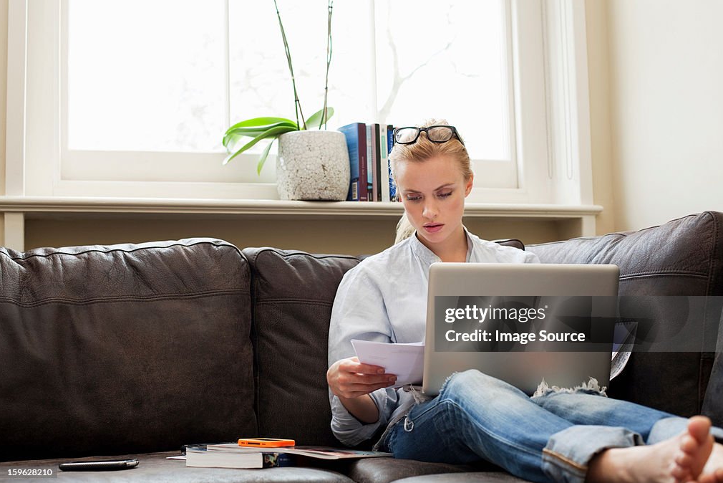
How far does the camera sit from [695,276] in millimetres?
1487

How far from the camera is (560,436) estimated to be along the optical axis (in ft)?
3.51

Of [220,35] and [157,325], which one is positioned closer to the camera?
[157,325]

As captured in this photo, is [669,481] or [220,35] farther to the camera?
[220,35]

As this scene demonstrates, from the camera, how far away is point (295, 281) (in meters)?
1.87

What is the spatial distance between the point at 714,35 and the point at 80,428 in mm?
1872

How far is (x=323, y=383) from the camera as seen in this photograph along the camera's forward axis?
1798mm

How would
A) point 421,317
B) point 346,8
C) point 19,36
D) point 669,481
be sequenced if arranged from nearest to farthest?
point 669,481, point 421,317, point 19,36, point 346,8

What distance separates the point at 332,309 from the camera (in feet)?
5.86

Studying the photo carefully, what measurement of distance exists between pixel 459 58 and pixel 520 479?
5.83 ft

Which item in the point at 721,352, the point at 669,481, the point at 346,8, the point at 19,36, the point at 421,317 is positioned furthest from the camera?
the point at 346,8

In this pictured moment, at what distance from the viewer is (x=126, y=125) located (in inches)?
91.8

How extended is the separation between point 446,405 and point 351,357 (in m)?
0.23

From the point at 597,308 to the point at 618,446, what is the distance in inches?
16.3

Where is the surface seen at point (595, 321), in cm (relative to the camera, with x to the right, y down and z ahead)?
(42, 14, 139)

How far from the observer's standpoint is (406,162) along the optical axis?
1.74m

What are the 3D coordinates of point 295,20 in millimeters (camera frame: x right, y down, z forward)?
(-213, -710, 2496)

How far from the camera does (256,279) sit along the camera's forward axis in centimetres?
188

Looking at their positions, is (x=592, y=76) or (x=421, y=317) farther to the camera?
(x=592, y=76)

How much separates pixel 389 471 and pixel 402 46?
5.37 ft

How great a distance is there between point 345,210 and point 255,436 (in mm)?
751

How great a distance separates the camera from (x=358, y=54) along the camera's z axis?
8.42ft

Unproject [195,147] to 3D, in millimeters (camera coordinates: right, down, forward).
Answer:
(-510, -288, 2376)
